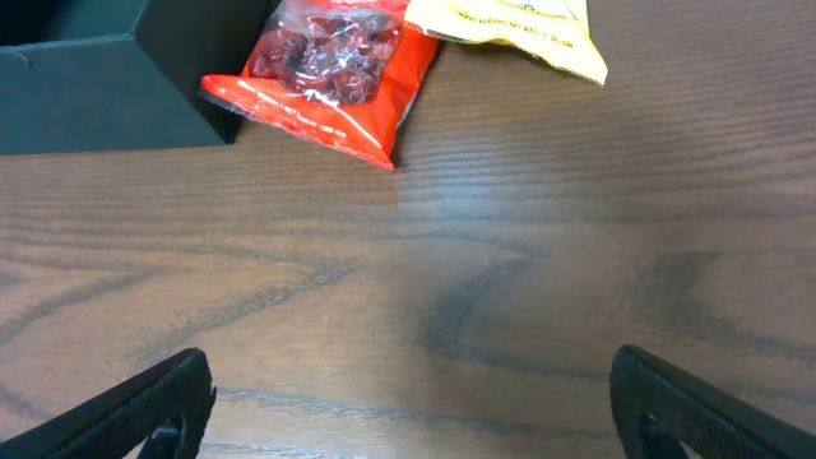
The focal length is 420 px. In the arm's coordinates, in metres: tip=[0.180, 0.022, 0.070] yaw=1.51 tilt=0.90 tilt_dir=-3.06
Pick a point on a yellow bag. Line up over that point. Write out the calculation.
Yellow bag: at (542, 26)
Spot straight below the gripper: (438, 402)
Offset right in the picture ≈ 0.061 m
Offset up in the picture ≈ 0.176 m
Picture right, in the arm's axes = (cos(yaw), sin(yaw)) = (cos(1.51), sin(1.51)) = (0.061, 0.998)
Picture up, in the arm's axes = (-sin(yaw), cos(yaw)) = (-0.998, 0.061)
Move = offset right * picture right + offset up * picture up = 0.061 * (0.061, 0.998) + 0.176 * (-0.998, 0.061) = (-0.172, 0.072) m
New position = tip + move = (0.180, 0.022) + (-0.172, 0.072) = (0.008, 0.094) m
Distance to move = sqrt((-0.172)^2 + 0.072^2) = 0.186 m
Lined up before moving (within 0.02 m)? 0.186 >= 0.02, so no
